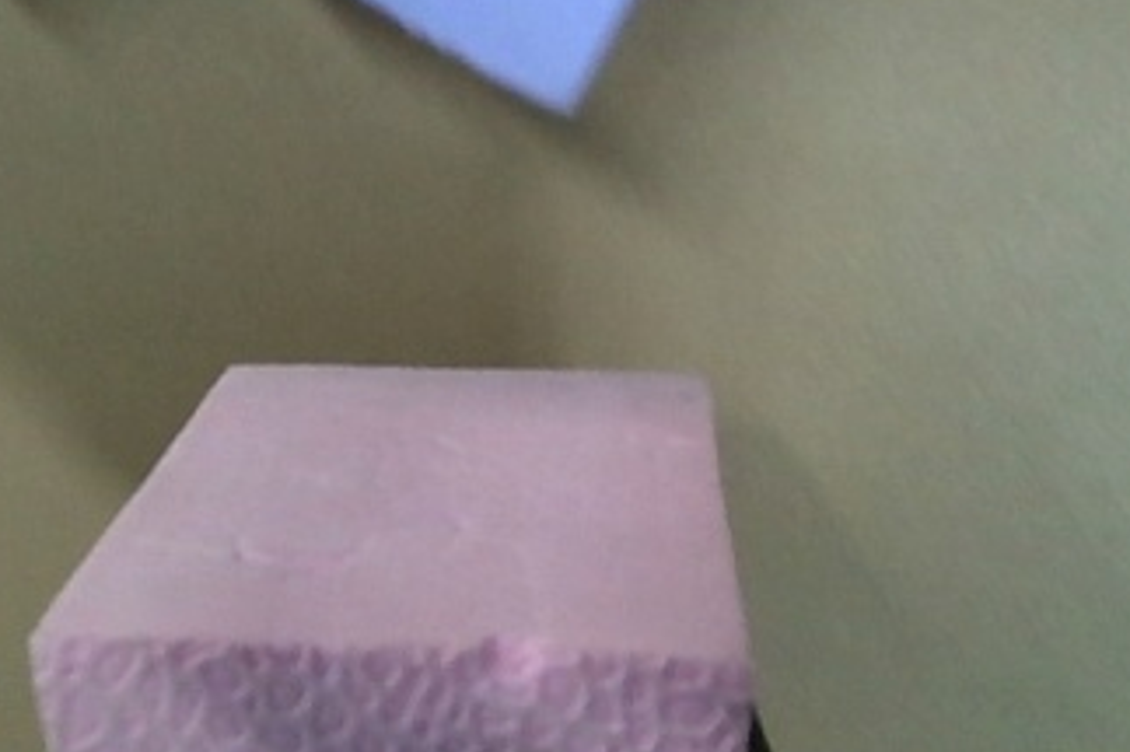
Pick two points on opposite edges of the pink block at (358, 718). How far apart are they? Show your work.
True size ≈ 6.0 cm
Endpoints: (43, 718), (746, 718)
Apparent size = 746 − 43 = 703 px
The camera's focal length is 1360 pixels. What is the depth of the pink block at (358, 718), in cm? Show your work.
Depth = focal length × true size ÷ apparent size = 1360 × 6.0 ÷ 703 = 11.6 cm
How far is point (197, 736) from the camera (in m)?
0.114
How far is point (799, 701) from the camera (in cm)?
22.0
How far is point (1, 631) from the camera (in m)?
0.231
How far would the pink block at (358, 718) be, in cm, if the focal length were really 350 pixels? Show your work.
Depth = focal length × true size ÷ apparent size = 350 × 6.0 ÷ 703 = 3.0 cm
